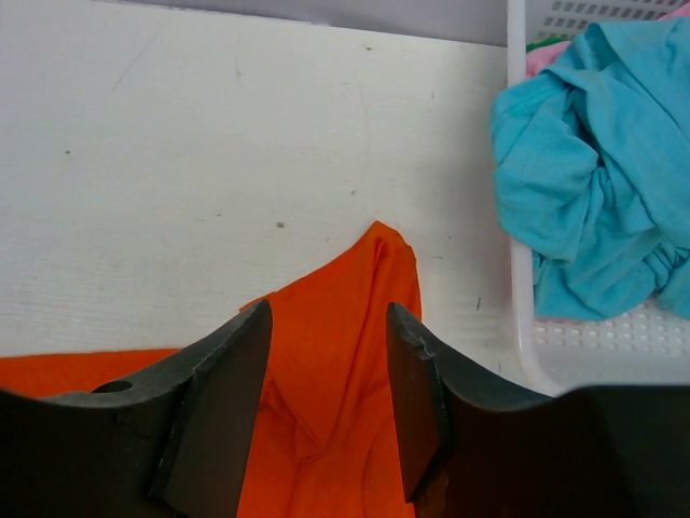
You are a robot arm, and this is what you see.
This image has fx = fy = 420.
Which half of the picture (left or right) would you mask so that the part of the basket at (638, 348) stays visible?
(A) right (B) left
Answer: B
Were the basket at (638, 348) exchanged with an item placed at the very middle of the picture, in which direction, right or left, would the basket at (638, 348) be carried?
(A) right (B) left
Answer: B
